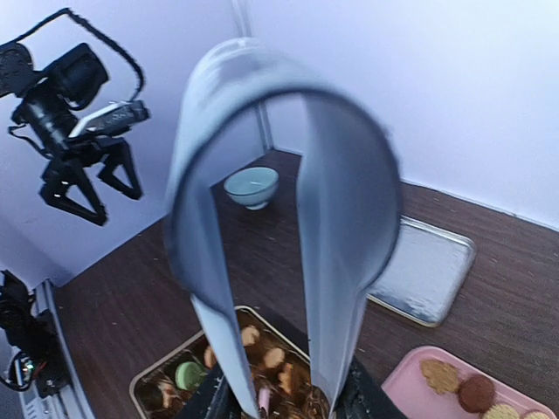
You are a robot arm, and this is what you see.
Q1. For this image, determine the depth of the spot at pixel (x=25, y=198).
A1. approximately 45.4 cm

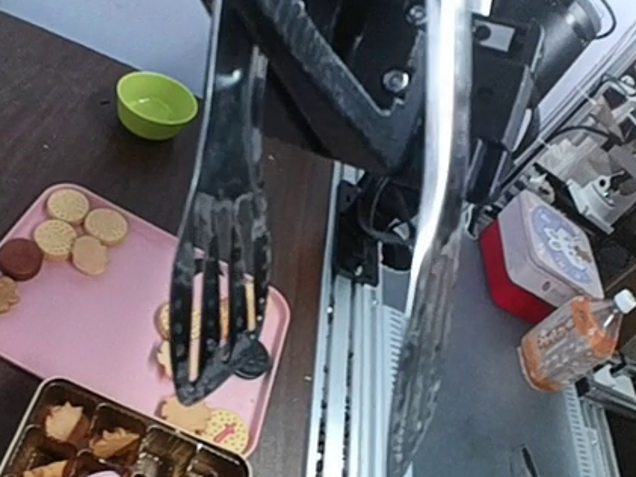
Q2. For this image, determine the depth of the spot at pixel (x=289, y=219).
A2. approximately 69.4 cm

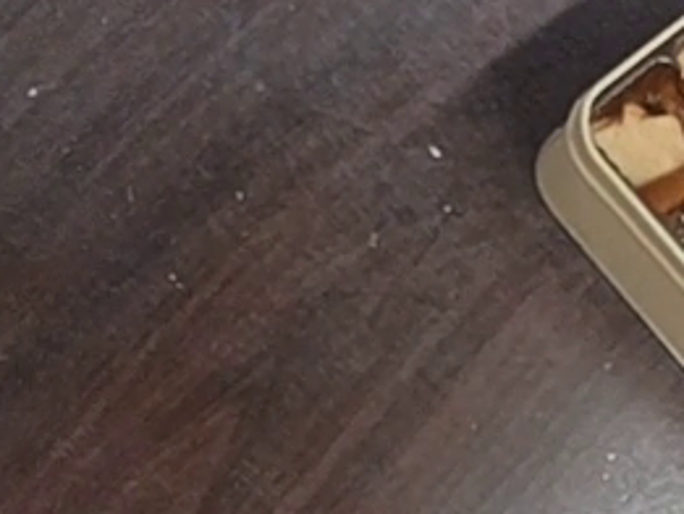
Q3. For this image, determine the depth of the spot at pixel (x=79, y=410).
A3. approximately 29.8 cm

